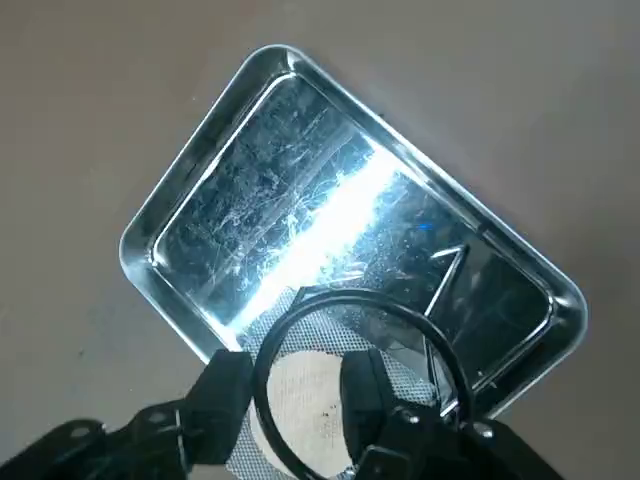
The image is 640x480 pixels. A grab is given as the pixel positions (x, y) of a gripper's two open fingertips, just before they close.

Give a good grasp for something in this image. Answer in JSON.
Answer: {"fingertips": [[356, 155], [412, 102]]}

